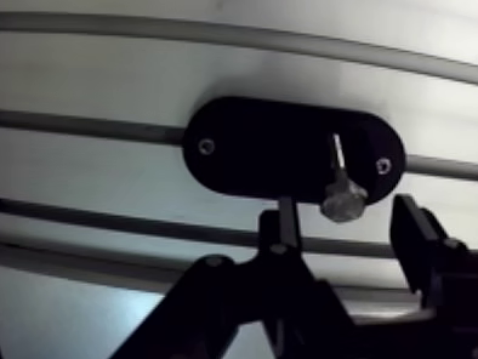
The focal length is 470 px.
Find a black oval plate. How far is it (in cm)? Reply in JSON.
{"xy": [237, 153], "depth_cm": 20.7}
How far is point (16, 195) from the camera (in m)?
0.23
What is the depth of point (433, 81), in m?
0.21
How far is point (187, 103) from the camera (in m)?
0.21
